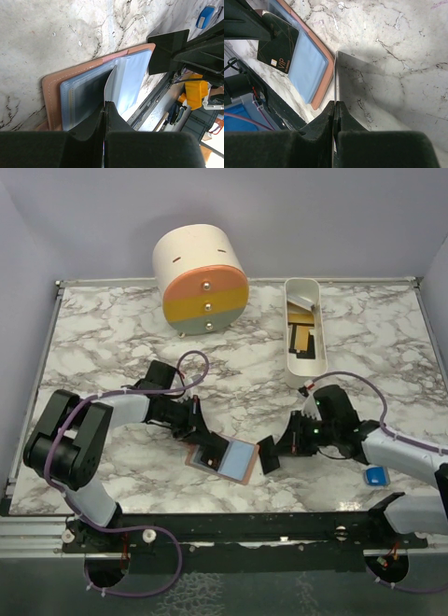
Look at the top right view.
From the camera's viewpoint, the farther of the point at (251, 100) and the black VIP credit card at (279, 43) is the point at (251, 100).
The point at (415, 96) lies at roughly 4.7 inches from the camera.
distance from the point at (273, 31) to the black VIP credit card at (279, 43) is roughly 0.7 inches
The estimated depth of the point at (401, 88) from the camera is 5.0 inches.
From the lens, the point at (373, 14) is about 4.8 inches away.
The range from the camera to the point at (244, 99) is 27.8 inches.
Depth-wise, of the point at (273, 31) and the point at (444, 26), the nearer is the point at (444, 26).
